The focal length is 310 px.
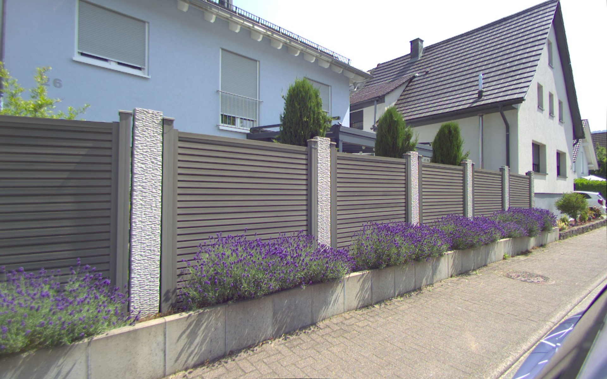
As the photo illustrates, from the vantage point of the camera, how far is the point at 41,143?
103 inches

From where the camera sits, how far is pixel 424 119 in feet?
43.2

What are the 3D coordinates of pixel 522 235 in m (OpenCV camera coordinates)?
(5.21, 1.12, 7.32)

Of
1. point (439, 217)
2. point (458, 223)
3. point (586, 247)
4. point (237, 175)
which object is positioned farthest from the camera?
point (586, 247)

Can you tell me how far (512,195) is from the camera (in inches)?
348

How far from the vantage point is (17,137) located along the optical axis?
8.39 ft

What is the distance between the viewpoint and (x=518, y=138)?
11162 millimetres

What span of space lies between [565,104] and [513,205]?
10490 mm

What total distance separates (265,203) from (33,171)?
220 cm

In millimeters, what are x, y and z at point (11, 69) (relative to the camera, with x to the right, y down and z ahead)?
(-2910, -1133, 3169)

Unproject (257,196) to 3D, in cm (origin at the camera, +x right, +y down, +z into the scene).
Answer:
(-51, 12, 377)

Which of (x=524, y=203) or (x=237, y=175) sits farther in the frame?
(x=524, y=203)

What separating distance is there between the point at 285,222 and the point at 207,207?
103 cm

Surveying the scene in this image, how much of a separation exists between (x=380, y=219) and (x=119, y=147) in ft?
12.9

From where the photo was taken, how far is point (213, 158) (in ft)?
11.2

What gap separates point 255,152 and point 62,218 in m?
1.96

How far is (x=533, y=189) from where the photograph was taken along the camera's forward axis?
11912mm

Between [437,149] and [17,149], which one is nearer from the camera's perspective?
[17,149]

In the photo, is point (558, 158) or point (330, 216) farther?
point (558, 158)

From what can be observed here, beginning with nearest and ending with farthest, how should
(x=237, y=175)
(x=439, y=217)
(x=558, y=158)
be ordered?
(x=237, y=175), (x=439, y=217), (x=558, y=158)

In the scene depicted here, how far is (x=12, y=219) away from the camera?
100.0 inches

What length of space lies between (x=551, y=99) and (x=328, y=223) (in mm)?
15672

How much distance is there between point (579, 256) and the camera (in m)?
7.13
